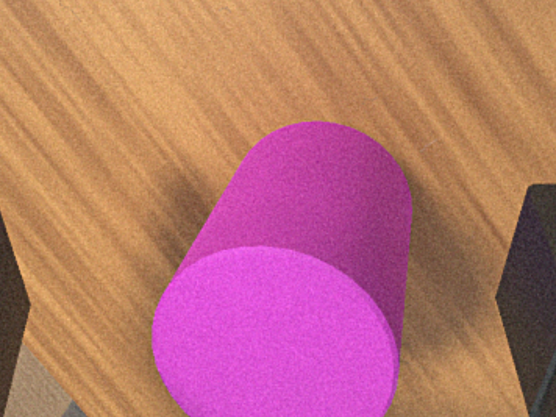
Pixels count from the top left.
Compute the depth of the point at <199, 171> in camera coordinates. 0.149 m
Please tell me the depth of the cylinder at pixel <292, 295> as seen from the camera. 0.101 m
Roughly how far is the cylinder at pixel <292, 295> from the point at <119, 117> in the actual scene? 0.062 m
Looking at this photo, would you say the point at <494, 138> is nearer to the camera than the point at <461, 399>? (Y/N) Y
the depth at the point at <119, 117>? 0.148 m
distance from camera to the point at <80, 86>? 0.146 m
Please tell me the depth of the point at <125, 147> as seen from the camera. 0.150 m
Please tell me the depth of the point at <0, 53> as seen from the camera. 0.146 m
